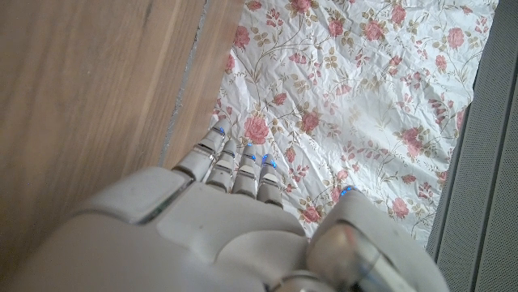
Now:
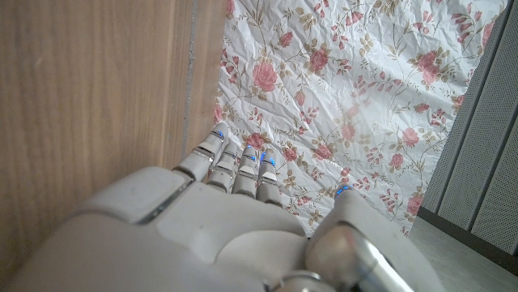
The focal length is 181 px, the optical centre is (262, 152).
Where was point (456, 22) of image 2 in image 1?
[433, 106]
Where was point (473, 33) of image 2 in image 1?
[448, 117]
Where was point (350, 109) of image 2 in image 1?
[339, 172]
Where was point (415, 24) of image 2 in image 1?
[398, 103]
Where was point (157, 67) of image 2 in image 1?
[128, 112]
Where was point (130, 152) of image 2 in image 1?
[54, 216]
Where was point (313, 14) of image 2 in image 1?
[307, 81]
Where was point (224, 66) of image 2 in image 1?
[217, 114]
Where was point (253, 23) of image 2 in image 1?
[250, 80]
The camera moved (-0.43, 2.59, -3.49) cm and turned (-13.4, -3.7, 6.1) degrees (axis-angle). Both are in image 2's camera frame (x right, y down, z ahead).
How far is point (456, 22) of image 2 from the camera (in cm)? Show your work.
Match in image 1: (433, 106)
Lens distortion: small, but non-square pixels can throw off triangulation
Depth ≈ 53.9 cm
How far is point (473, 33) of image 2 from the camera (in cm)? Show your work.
Match in image 1: (448, 117)
Lens distortion: small, but non-square pixels can throw off triangulation
Depth ≈ 54.7 cm
